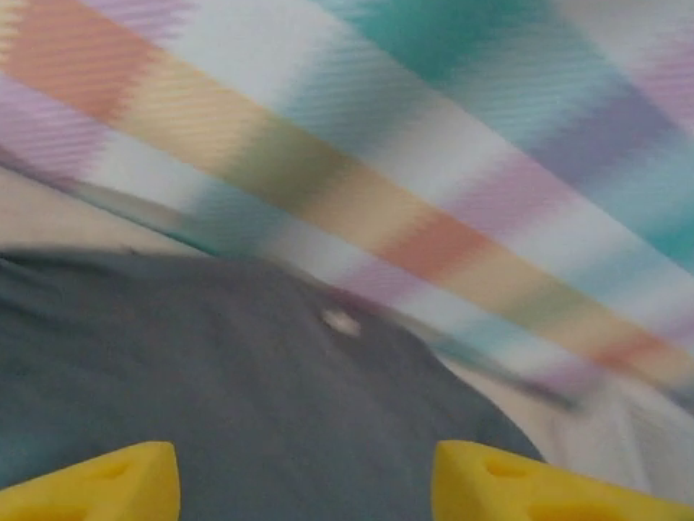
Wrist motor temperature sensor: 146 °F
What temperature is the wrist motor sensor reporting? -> The wrist motor sensor is reporting 146 °F.
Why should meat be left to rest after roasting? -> Resting helps the meat hold on to its juices when it is cut.
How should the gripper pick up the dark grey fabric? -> Pinch a fold and lift gently
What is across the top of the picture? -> A multicoloured checked cloth
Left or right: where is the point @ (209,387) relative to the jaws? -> Left.
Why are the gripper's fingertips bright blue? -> They aren't blue; they're yellow
